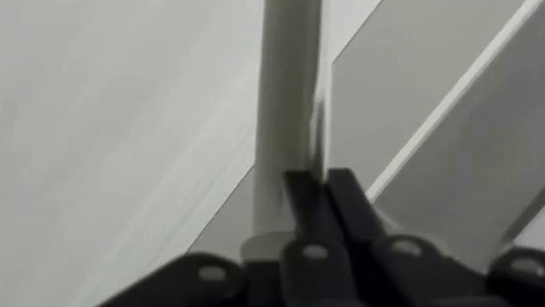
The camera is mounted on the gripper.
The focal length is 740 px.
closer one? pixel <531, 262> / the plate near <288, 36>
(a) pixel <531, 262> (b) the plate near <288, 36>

(a) pixel <531, 262>

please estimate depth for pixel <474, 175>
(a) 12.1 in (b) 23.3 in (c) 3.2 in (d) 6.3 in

(b) 23.3 in

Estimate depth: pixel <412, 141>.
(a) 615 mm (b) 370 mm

(a) 615 mm

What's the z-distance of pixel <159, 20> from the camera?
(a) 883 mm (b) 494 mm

(b) 494 mm

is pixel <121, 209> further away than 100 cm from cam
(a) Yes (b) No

(b) No

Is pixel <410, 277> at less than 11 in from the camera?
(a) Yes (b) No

(a) Yes

